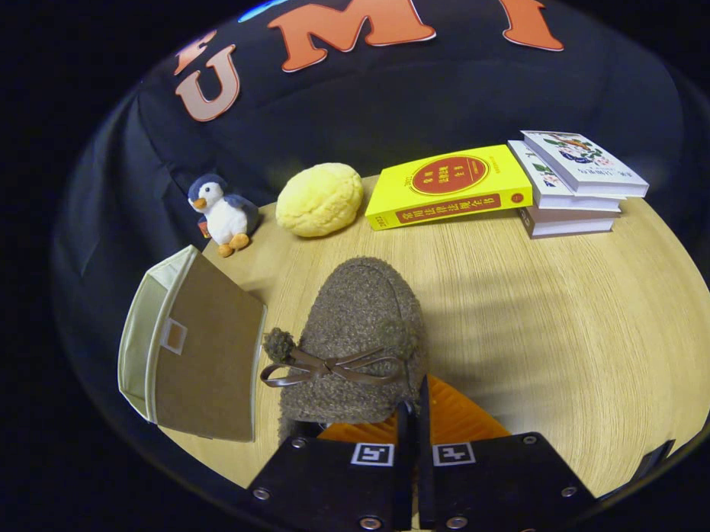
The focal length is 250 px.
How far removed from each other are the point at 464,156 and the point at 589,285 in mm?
343

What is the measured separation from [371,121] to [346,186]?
273mm

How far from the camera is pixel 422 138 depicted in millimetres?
519

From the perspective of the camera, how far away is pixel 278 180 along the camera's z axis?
76.1 cm

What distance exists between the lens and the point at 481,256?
0.31m

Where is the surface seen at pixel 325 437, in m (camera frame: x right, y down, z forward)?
(-0.017, 0.076, 0.077)

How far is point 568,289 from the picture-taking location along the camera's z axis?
0.22 m

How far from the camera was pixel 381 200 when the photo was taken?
415 millimetres

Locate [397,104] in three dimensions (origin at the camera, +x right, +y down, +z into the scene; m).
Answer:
(0.068, -0.429, 0.461)

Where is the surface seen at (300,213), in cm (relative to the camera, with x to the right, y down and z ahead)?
(-9.5, -10.0, 41.2)

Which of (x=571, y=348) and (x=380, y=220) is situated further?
(x=380, y=220)

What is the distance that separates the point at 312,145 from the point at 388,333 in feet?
2.16

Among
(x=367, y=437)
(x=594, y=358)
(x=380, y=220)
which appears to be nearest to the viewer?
(x=367, y=437)

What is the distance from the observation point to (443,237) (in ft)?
1.17

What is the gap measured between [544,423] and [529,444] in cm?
19.0

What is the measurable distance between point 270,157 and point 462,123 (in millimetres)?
554

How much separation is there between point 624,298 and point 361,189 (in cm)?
46.3

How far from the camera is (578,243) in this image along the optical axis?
24.7 cm

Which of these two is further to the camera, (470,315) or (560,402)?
(470,315)

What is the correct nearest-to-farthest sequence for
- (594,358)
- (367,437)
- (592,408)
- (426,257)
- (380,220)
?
(367,437) < (592,408) < (594,358) < (426,257) < (380,220)

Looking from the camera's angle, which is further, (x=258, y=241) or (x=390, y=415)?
(x=258, y=241)

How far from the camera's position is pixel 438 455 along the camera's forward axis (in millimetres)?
54

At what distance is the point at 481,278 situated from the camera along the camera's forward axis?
28.7 centimetres
